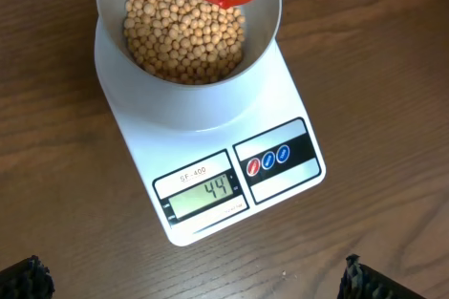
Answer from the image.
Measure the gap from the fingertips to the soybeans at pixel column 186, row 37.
188 mm

